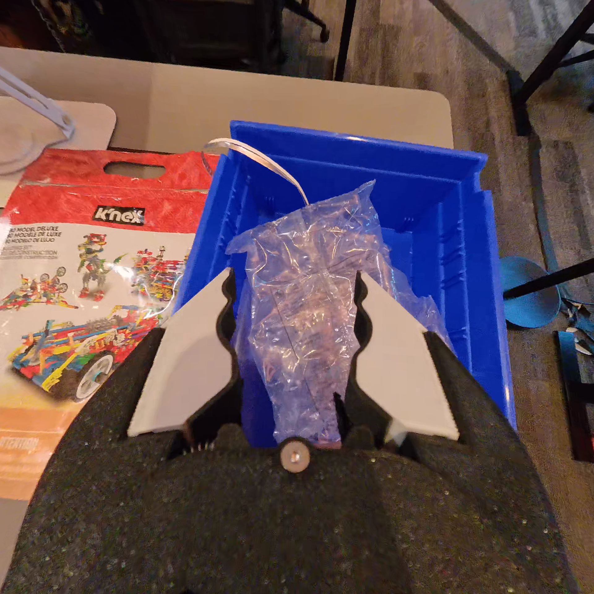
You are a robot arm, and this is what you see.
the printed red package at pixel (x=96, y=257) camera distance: 262 mm
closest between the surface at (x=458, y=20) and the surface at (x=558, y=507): the surface at (x=558, y=507)
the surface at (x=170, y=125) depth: 334 mm
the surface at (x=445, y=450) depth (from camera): 56 mm
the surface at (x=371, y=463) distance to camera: 50 mm
